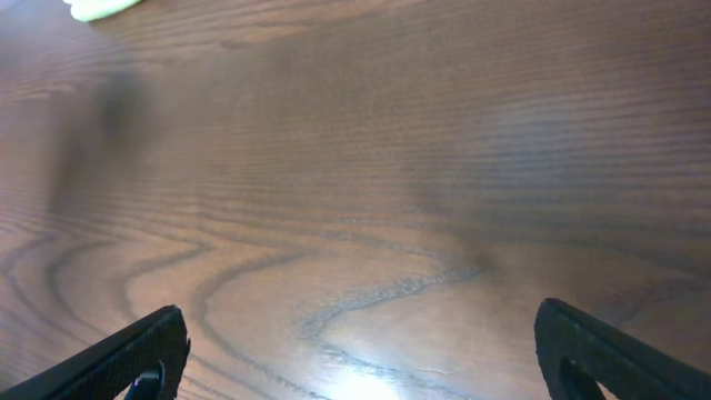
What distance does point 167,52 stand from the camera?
1.204 ft

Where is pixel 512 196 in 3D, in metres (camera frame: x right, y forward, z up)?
(0.083, 0.185, 0.001)

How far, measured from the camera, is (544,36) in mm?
201

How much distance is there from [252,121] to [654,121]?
0.822 feet

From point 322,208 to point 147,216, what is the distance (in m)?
0.174

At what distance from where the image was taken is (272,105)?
0.917ft

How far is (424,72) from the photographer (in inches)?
8.99

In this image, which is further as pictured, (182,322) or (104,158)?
(104,158)

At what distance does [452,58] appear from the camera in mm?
222

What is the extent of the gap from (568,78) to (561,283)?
0.107 metres

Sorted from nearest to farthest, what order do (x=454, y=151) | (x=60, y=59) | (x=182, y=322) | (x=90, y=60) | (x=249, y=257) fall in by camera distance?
(x=182, y=322) → (x=454, y=151) → (x=249, y=257) → (x=90, y=60) → (x=60, y=59)

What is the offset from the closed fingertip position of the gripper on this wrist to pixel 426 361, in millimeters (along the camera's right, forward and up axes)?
(37, 87, -48)

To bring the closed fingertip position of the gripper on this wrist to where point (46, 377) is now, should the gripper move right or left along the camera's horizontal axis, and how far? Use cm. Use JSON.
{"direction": "left", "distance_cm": 5.2}

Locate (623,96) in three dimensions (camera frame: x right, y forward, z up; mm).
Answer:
(134, 175, 50)

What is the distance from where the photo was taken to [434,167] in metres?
0.208

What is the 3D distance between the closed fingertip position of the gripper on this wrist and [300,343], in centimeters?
13.4

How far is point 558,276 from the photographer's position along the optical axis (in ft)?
0.548

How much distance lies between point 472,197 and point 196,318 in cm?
20.4

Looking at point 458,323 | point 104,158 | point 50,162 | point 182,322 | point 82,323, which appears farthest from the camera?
point 50,162

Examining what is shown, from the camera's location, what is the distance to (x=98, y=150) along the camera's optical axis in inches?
14.66

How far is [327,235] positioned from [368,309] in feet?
0.172

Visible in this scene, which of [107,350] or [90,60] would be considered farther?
[90,60]

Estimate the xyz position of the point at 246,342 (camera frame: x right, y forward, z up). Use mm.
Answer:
(-68, 231, -93)

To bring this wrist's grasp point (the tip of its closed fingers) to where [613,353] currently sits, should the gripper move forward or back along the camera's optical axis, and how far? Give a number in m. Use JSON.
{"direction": "back", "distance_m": 0.028}

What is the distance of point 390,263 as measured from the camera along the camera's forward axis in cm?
20.4

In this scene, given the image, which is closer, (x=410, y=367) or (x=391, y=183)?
(x=410, y=367)

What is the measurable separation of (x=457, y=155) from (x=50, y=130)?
1.598ft
